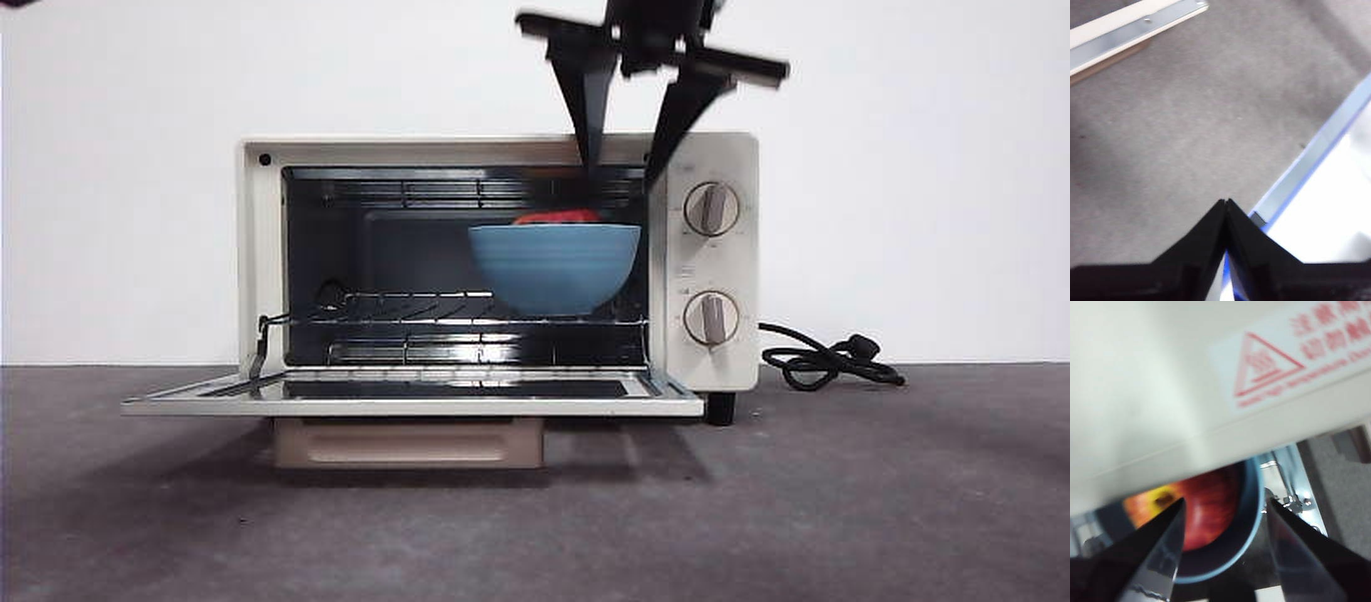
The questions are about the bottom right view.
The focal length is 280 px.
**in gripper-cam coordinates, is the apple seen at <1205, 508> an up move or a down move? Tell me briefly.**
Down in the wrist-cam view.

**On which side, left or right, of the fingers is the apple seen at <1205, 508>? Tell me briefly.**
Left.

